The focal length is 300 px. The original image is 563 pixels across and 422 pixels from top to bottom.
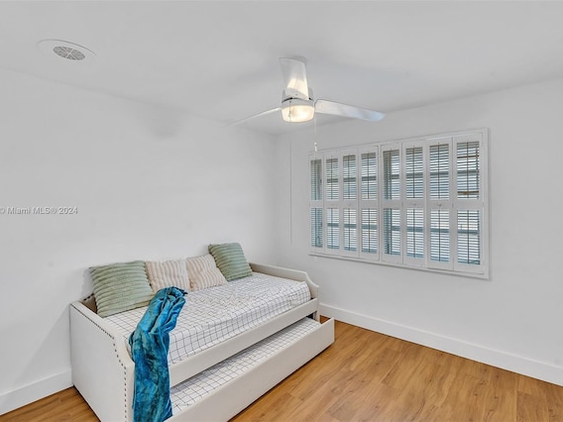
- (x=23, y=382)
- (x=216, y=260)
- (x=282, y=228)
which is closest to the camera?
(x=23, y=382)

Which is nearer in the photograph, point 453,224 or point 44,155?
point 44,155

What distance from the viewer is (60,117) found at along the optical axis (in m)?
2.31

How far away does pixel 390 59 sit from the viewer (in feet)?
6.87

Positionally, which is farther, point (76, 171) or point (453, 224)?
point (453, 224)

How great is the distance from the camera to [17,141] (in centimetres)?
211

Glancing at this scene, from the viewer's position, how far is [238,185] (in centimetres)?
385

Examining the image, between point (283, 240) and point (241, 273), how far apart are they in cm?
110

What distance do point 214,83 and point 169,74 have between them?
36 centimetres

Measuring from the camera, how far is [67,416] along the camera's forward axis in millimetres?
1985

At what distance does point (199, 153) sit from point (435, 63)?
2.40 metres

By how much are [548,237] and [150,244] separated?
3.53m

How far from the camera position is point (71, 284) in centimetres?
236

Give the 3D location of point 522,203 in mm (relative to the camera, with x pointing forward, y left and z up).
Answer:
(2653, -2069, 65)

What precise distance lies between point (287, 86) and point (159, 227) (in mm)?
1890

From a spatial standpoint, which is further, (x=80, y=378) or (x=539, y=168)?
(x=539, y=168)

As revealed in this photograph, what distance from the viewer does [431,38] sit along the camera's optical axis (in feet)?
5.97

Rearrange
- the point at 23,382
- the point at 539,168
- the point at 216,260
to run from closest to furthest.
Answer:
the point at 23,382, the point at 539,168, the point at 216,260

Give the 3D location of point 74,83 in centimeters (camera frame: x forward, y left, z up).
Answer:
(232, 168, 103)

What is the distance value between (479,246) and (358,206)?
1232 mm

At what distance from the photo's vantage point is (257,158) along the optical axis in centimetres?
411

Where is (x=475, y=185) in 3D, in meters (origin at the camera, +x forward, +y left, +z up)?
(2.85, -1.80, 0.24)

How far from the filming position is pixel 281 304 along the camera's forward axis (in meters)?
2.81
